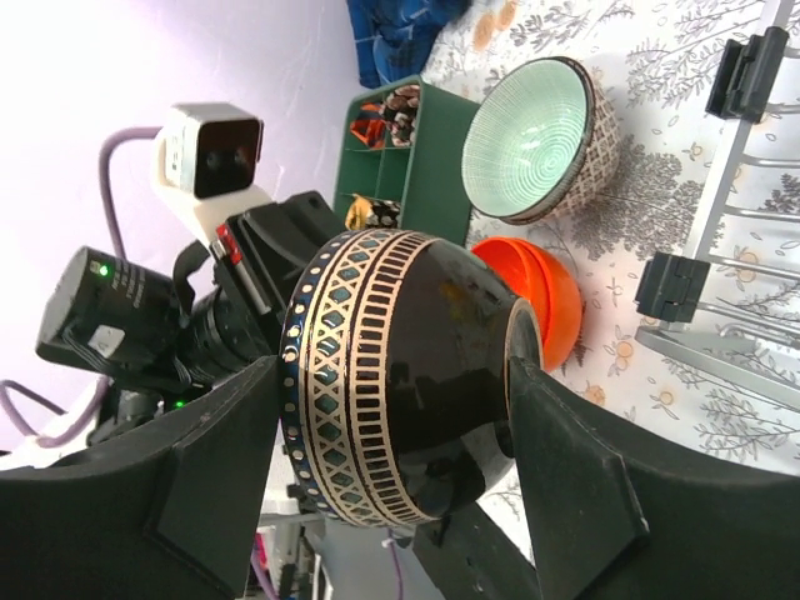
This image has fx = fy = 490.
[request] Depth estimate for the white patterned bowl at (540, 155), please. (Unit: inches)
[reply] Approximately 14.5 in
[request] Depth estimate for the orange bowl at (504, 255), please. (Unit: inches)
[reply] Approximately 14.7 in
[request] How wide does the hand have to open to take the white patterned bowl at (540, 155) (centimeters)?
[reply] Approximately 11.5 cm
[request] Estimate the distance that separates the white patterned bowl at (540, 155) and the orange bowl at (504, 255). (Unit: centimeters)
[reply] Approximately 7.9 cm
